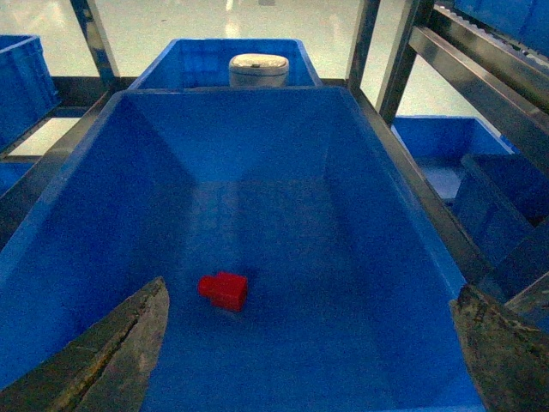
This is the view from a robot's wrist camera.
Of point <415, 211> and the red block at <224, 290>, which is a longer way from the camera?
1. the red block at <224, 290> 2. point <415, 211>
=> 1. the red block at <224, 290>
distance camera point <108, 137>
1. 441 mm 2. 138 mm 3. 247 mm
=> 1. 441 mm
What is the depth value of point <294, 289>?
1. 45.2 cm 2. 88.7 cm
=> 1. 45.2 cm
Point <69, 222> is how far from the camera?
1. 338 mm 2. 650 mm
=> 1. 338 mm
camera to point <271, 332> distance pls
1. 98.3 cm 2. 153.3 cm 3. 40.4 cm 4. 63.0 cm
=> 3. 40.4 cm
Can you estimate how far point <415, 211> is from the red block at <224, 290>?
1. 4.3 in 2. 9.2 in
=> 2. 9.2 in
